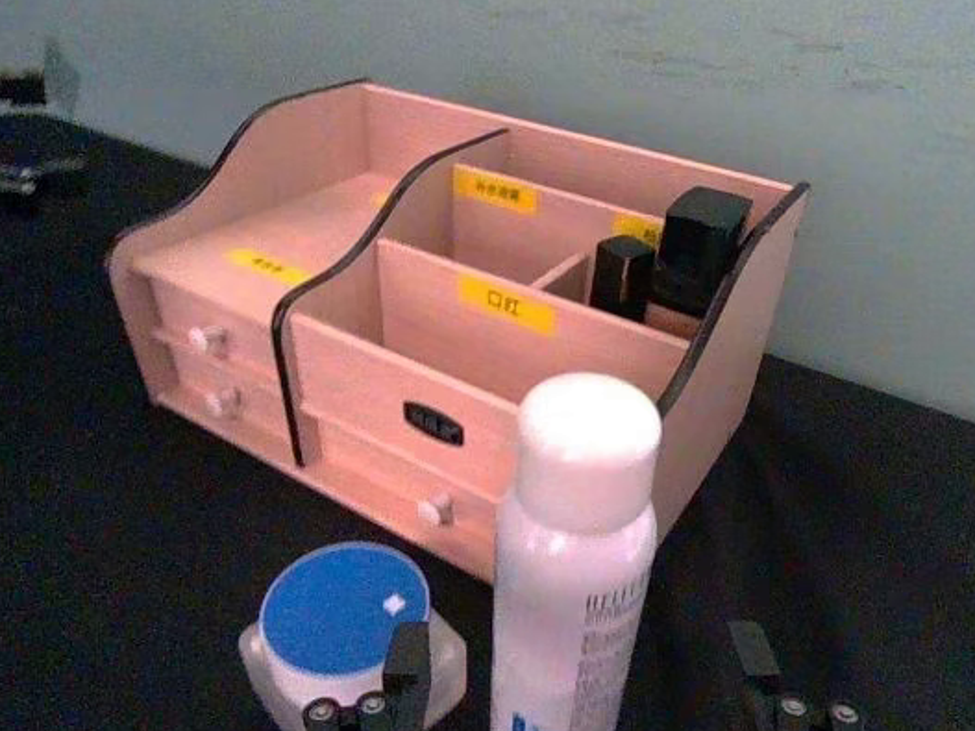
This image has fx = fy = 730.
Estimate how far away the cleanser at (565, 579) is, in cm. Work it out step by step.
True size: about 4.0 cm
Edge pixels: (497, 575), (646, 585)
Size in pixels = sqrt((646 - 497)^2 + (585 - 575)^2) = 149 px
Distance = focal length * true size / size in pixels = 730 * 4.0 / 149 = 19.6 cm
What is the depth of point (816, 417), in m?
0.42
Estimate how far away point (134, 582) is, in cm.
30.7
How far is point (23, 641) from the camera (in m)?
0.28
